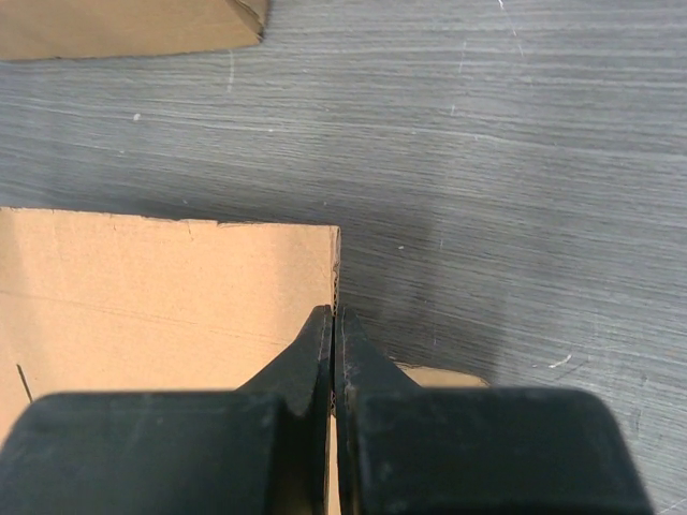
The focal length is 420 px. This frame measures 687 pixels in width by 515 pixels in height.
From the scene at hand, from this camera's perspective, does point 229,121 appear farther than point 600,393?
Yes

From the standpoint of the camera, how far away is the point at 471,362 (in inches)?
9.05

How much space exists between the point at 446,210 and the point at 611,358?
0.362 ft

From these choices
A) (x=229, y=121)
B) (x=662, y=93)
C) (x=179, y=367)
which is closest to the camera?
(x=662, y=93)

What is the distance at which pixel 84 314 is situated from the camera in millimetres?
261

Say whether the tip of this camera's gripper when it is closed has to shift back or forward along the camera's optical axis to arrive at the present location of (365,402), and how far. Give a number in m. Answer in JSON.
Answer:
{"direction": "back", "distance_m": 0.114}

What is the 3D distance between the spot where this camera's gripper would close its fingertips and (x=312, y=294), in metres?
0.041

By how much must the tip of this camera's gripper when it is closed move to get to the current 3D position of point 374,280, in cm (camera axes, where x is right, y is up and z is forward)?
(2.3, 0.7, 9.8)

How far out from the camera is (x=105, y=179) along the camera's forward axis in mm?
316

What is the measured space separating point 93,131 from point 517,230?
30.8cm

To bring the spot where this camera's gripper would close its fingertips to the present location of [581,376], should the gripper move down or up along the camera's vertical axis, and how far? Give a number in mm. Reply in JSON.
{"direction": "down", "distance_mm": 40}

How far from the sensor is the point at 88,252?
0.797 ft

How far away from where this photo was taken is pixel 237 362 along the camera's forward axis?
0.721 ft

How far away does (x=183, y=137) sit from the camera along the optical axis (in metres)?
0.290

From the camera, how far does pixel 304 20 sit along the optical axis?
255 mm

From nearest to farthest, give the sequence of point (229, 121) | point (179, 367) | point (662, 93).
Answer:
point (662, 93)
point (179, 367)
point (229, 121)

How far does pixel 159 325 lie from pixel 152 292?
0.066 feet

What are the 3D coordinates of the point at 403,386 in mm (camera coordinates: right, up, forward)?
(12, -23, 79)

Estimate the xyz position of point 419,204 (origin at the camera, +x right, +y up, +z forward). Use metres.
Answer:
(0.046, 0.032, 0.236)

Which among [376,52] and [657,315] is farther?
[376,52]

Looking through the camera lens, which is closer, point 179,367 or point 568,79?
point 568,79

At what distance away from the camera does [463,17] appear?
22.3cm

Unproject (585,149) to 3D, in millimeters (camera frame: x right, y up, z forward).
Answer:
(123, 56, 207)

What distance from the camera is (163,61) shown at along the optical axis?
0.293 meters

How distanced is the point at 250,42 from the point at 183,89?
0.061m

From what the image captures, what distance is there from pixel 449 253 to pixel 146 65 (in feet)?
0.816

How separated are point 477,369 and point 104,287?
0.218 metres
